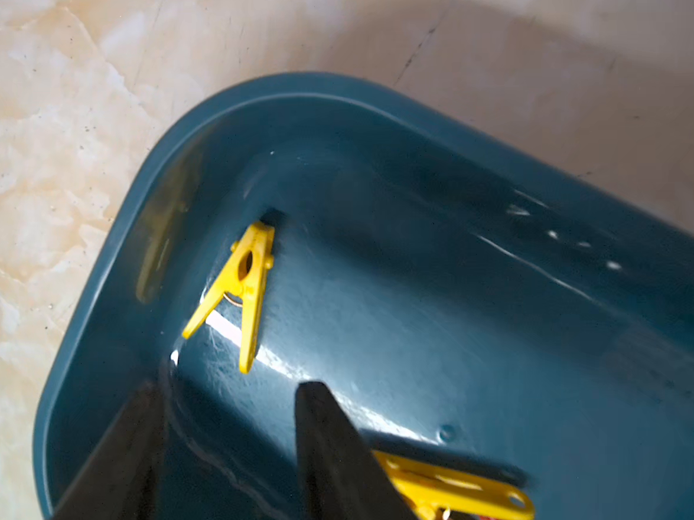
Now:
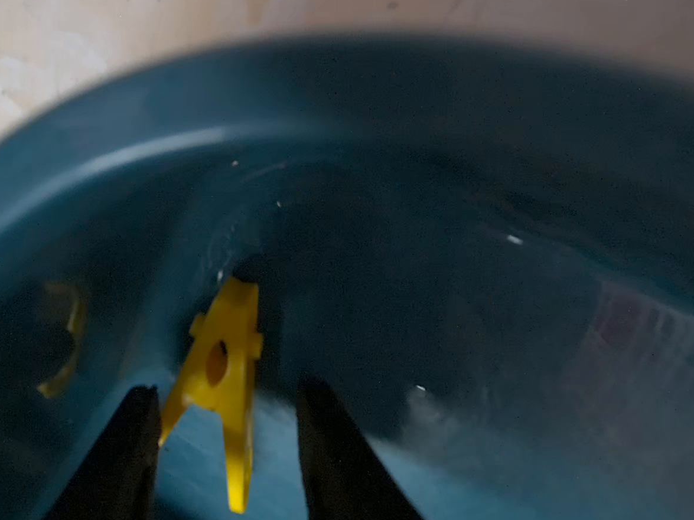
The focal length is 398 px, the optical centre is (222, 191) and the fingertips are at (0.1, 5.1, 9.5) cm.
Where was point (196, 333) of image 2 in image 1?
[234, 249]
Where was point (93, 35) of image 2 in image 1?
[199, 77]
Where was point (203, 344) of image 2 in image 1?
[238, 254]
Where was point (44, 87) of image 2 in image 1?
[164, 103]
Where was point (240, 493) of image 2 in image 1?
[247, 351]
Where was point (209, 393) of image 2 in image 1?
[238, 285]
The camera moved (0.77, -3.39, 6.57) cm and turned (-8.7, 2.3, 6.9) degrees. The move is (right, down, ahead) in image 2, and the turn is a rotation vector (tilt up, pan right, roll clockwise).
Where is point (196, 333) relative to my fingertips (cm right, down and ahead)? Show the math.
In image 1: (234, 249)
Lens distortion: small
Without the rotation = (234, 249) rotated by (8.7, -2.3, -6.9) degrees = (221, 187)
Shift in y = 187 - 333 = -146 px
Pixels from centre = 187 - 191 = -4 px
Depth = (focal length · move down - pixels from centre · move ahead) / shift = (398 · (-3.39) - (-4) · 6.57) / (-146) = (-1349.22 - (-26.28)) / (-146) = -1322.94 / (-146) = 9.1 cm
Right of the camera ≈ -0.6 cm
Down from the camera ≈ 3.0 cm
From the fingertips = (right, down, depth) - fingertips = (-0.6, 3.0, 9.1) - (0.1, 5.1, 9.5) = (-0.7, -2.1, -0.4) cm
Is that point where the fingertips would close? no
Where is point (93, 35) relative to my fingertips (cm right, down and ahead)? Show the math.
In image 1: (199, 77)
Lens distortion: small
Without the rotation = (199, 77) rotated by (8.7, -2.3, -6.9) degrees = (163, 13)
Shift in x = 163 - 93 = 70 px
Pixels from centre = 163 - 222 = -59 px
Depth = (focal length · move right - pixels from centre · move ahead) / shift = (398 · 0.77 - (-59) · 6.57) / 70 = (306.46 - (-387.63)) / 70 = 694.09 / 70 = 9.9 cm
Right of the camera ≈ -3.2 cm
Down from the camera ≈ -3.6 cm
From the fingertips = (right, down, depth) - fingertips = (-3.2, -3.6, 9.9) - (0.1, 5.1, 9.5) = (-3.3, -8.7, 0.4) cm
Is that point where the fingertips would close? no
